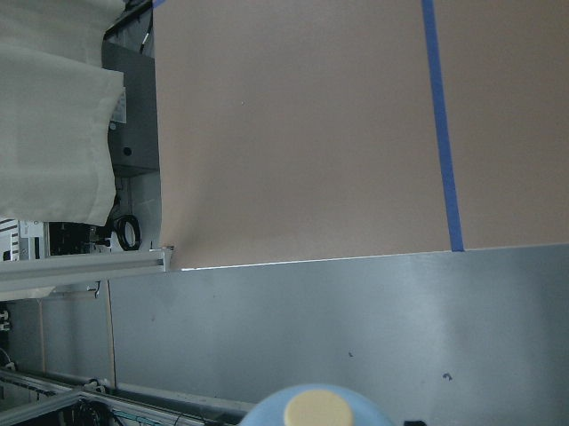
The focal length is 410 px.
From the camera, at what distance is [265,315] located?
1.59 metres

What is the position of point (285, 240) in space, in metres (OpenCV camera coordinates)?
(0.001, 0.029, 0.468)

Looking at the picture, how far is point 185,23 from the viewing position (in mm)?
581

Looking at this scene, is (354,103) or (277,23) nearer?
(354,103)

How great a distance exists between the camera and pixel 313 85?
0.45 m

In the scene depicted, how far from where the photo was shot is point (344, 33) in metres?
0.43

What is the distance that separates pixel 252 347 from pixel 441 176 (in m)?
1.40

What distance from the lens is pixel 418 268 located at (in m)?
1.23

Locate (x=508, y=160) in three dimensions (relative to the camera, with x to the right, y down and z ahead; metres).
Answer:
(0.182, -0.044, 0.336)

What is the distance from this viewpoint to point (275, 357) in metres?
1.56

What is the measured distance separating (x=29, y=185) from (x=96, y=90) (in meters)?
0.31

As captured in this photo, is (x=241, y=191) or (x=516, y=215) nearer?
(x=516, y=215)

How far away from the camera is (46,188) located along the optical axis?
1014 mm

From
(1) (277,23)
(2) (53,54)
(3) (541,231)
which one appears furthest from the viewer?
(2) (53,54)

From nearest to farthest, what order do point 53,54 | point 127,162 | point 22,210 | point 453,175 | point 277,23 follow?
point 453,175 → point 277,23 → point 22,210 → point 53,54 → point 127,162

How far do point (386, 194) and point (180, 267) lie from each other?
303 millimetres

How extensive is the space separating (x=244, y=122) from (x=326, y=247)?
0.624 feet

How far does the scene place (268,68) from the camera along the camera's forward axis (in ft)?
1.60

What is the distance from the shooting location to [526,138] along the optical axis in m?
0.33

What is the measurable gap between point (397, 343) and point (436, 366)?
12.4 cm

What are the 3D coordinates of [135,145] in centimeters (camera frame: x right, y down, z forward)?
(-55.0, -25.7, 152.3)

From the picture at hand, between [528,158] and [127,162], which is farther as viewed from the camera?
[127,162]

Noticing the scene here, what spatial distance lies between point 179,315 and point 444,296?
3.929 ft
